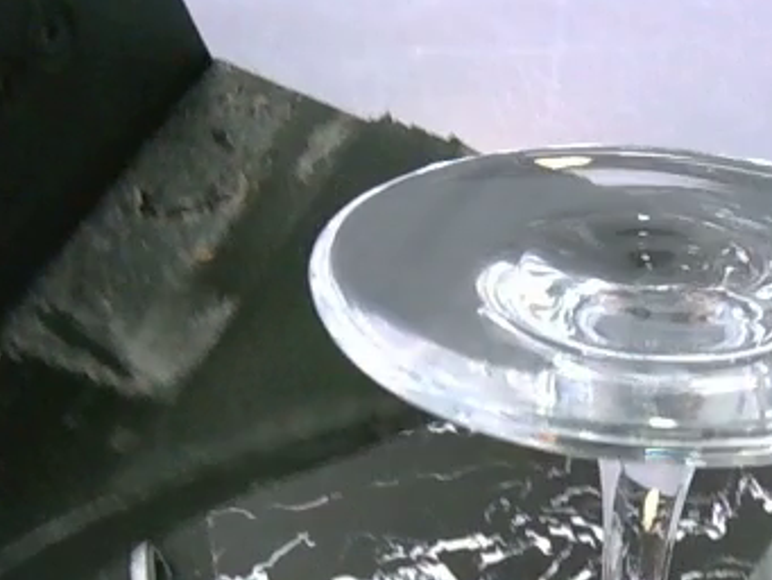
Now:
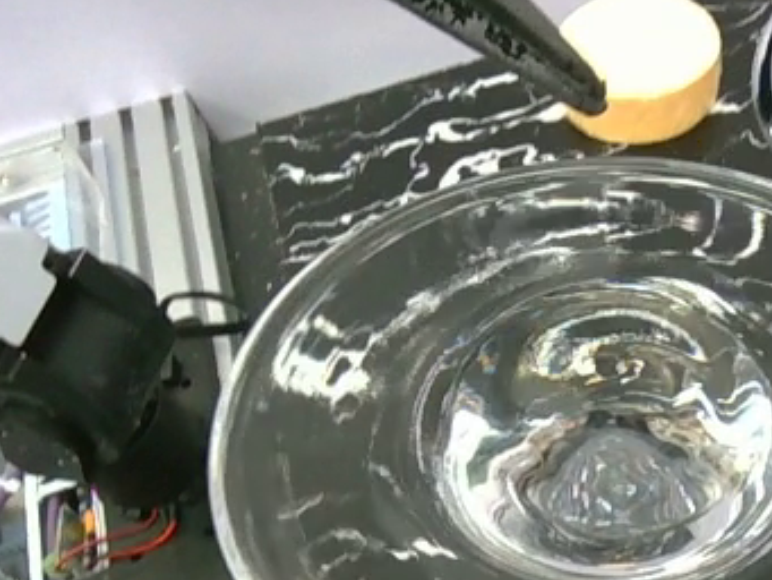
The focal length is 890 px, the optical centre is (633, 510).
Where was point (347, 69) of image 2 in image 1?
hidden
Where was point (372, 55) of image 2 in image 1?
hidden
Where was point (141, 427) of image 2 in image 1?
out of view
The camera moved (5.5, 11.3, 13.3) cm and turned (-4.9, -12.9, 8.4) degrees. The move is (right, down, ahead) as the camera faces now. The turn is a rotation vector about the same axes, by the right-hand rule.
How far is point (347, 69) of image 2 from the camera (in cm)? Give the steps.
Match in image 1: hidden, so can't triangulate
Depth ≈ 65.4 cm
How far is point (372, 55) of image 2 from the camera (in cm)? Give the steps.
Match in image 1: hidden, so can't triangulate
Depth ≈ 64.9 cm
